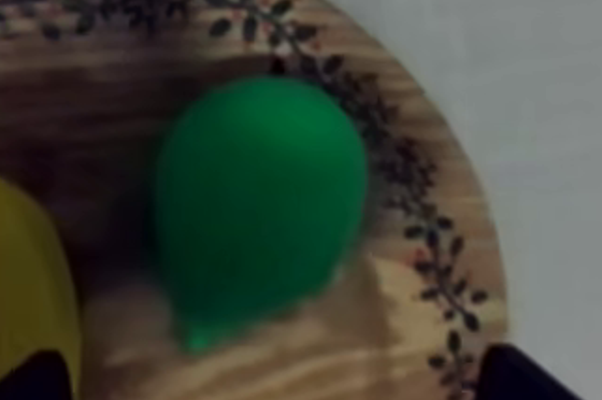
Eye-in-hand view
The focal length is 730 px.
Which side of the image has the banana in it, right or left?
left

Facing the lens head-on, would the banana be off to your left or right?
right

